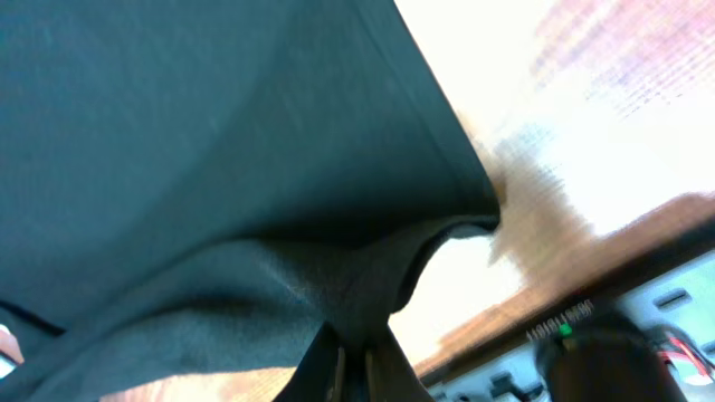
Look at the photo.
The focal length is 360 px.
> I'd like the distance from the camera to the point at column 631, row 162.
Around 19.3 cm
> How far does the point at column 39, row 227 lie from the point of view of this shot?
Around 34.6 cm
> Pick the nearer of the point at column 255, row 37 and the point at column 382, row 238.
The point at column 255, row 37
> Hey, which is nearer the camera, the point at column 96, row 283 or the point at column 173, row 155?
The point at column 173, row 155
